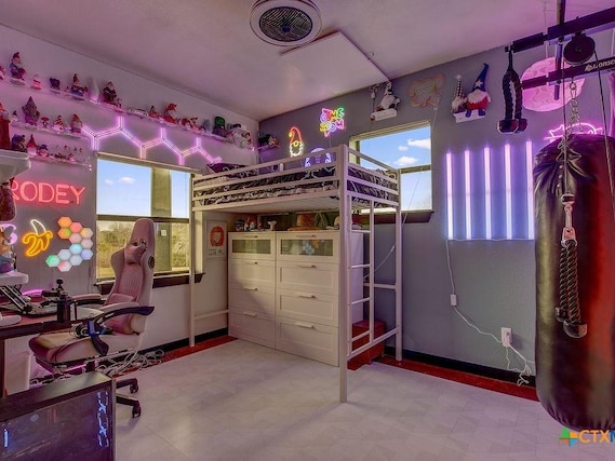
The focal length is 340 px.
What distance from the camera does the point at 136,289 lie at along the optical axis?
7.82 ft

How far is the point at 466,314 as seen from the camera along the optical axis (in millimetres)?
2905

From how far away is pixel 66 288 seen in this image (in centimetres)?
275

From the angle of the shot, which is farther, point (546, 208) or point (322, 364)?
point (322, 364)

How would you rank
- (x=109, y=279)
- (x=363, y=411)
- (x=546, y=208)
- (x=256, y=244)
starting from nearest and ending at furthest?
(x=546, y=208), (x=363, y=411), (x=109, y=279), (x=256, y=244)

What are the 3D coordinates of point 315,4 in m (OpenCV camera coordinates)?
(0.05, -1.43, 2.15)

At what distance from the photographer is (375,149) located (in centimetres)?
358

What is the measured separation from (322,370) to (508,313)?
1.59 metres

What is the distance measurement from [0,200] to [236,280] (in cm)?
244

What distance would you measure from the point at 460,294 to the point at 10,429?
2.93 metres

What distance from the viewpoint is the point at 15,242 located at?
2527 mm

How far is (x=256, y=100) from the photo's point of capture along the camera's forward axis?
3.89 m

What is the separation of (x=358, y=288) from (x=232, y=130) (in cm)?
238

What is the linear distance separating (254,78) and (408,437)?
321 cm

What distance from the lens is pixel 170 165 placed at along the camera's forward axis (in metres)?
3.51

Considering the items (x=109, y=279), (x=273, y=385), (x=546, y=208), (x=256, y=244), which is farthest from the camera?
(x=256, y=244)

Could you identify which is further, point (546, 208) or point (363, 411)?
point (363, 411)

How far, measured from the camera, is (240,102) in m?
3.93

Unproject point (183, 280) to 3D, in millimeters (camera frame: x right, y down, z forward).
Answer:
(-1324, 529, 3638)

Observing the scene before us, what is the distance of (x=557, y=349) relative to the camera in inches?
47.1

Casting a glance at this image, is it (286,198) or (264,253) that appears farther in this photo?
(264,253)

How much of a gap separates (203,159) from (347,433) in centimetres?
305

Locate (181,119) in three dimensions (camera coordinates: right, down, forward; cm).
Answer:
(-132, -116, 357)
